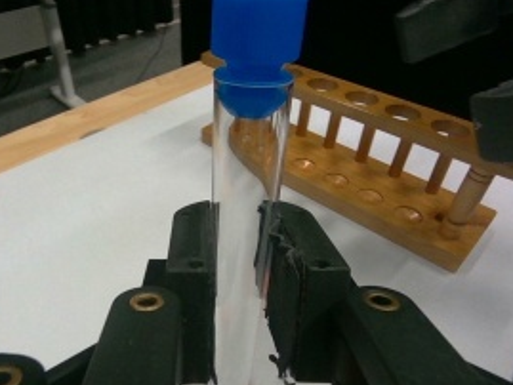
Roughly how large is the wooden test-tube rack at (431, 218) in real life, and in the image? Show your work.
Actual size ~ 17.0 cm
Edges: (298, 112), (492, 214)
Size in the image = sqrt((492 - 298)**2 + (214 - 112)**2) = 219 px
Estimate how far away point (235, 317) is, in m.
0.090
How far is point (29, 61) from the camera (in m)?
2.049
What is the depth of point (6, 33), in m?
1.545
